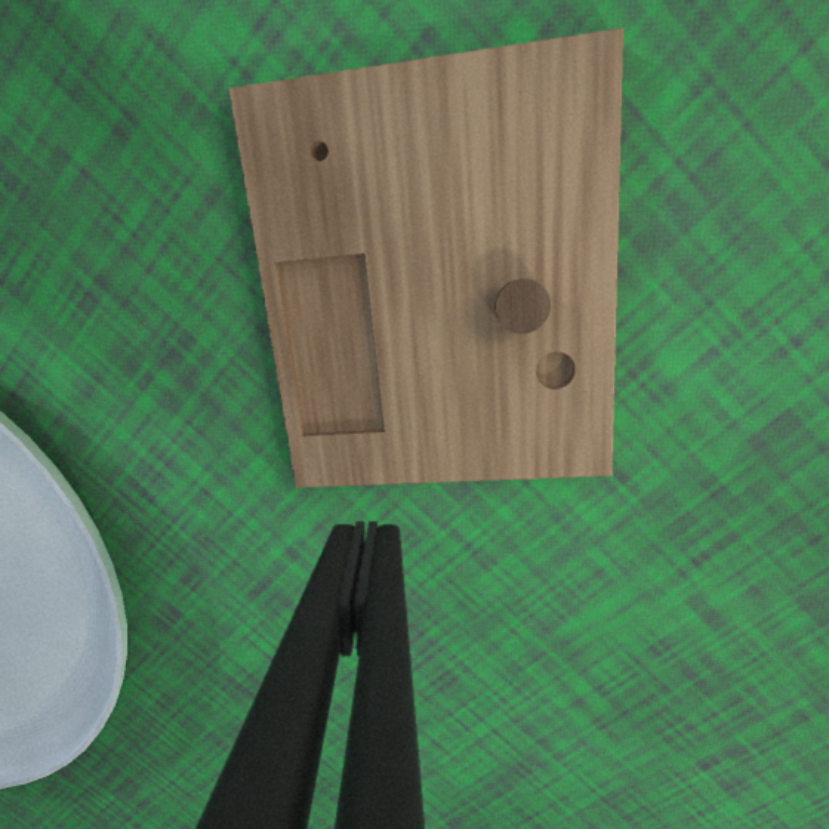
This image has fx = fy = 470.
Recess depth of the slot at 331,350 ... 4 millimetres
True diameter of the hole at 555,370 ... 13 millimetres
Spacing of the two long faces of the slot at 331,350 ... 31 millimetres
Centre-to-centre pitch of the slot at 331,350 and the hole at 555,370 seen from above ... 76 millimetres
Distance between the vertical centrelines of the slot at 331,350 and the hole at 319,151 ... 62 millimetres
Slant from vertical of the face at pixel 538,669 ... 90°
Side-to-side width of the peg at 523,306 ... 17 millimetres
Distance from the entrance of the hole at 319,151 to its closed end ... 5 millimetres
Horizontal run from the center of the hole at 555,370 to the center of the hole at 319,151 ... 102 millimetres
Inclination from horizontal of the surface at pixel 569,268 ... 0°
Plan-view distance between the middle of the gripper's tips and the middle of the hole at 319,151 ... 97 millimetres
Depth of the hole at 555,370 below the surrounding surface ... 4 millimetres
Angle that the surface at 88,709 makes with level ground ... 26°
